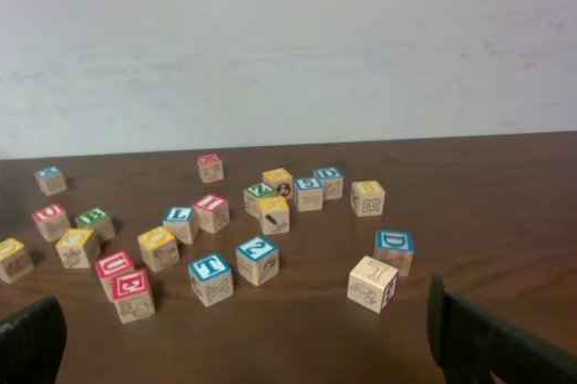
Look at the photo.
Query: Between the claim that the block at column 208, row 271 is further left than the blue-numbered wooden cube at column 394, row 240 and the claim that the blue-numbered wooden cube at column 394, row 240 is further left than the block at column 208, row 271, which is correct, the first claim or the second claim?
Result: the first claim
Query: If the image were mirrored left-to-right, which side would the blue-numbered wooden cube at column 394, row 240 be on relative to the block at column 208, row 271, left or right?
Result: left
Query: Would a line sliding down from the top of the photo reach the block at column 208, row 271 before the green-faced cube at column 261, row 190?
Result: no
